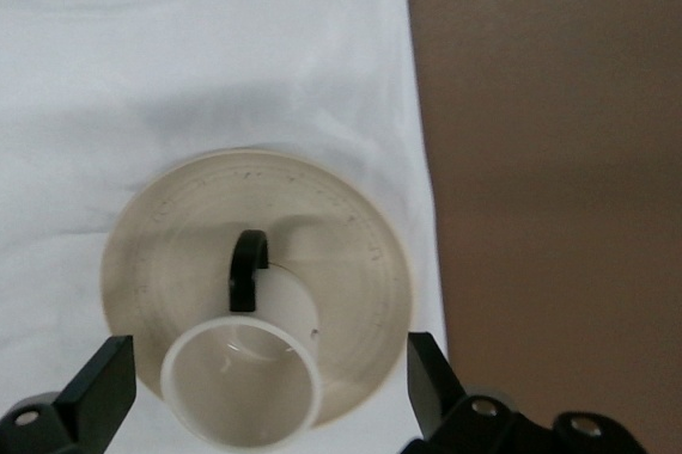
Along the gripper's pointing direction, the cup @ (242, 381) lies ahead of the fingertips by seventeen centimetres.
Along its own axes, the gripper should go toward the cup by three centimetres to the left and eleven centimetres down.
